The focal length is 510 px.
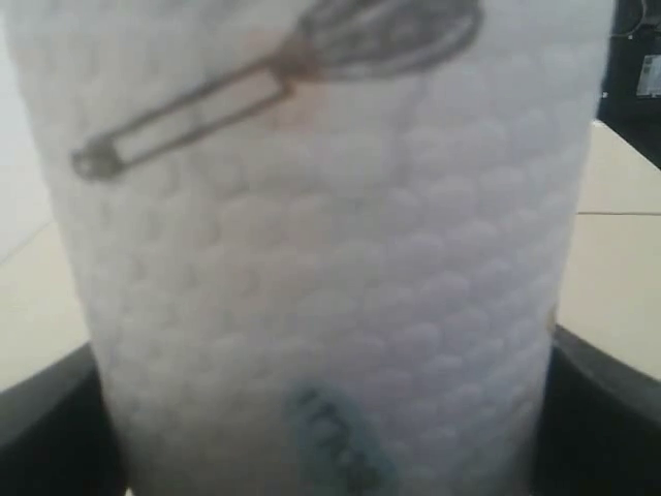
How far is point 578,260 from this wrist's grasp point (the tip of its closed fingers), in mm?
397

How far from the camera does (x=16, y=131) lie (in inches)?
19.53

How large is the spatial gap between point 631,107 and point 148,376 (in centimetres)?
87.3

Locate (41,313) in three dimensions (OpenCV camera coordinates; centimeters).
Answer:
(-24.1, 7.4, 43.2)

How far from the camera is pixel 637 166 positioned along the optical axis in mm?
621

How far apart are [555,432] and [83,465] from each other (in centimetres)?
6.7

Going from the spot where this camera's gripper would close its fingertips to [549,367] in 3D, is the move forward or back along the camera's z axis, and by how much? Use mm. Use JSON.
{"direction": "back", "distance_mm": 35}

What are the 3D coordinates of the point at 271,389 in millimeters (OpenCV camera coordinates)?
(-7, 20, 62)

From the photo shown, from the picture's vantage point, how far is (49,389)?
3.04 inches

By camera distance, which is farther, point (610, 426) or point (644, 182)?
point (644, 182)

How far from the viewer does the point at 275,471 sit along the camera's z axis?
6.7cm

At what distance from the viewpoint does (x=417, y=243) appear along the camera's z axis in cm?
5.7

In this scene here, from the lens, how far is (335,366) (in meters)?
0.061

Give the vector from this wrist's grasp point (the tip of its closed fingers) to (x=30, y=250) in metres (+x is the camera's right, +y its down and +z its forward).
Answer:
(-0.309, -0.006, 0.410)

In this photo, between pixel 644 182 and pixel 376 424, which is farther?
pixel 644 182

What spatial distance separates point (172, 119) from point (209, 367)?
0.099ft

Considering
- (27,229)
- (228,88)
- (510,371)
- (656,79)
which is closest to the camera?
(228,88)

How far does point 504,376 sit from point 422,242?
0.027 meters

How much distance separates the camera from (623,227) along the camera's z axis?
49.5 cm

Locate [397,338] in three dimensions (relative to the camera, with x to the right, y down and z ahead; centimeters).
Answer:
(0.8, 1.4, 6.1)

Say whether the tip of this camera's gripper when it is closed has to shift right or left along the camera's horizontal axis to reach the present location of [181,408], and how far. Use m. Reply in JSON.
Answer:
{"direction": "left", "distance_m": 0.021}

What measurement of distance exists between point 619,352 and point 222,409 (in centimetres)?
36.4

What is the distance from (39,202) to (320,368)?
587mm

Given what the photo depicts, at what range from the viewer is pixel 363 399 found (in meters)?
0.063

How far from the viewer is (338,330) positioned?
0.059 meters

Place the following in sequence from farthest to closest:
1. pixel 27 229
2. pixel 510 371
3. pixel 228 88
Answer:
1. pixel 27 229
2. pixel 510 371
3. pixel 228 88

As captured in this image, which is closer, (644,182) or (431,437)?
(431,437)
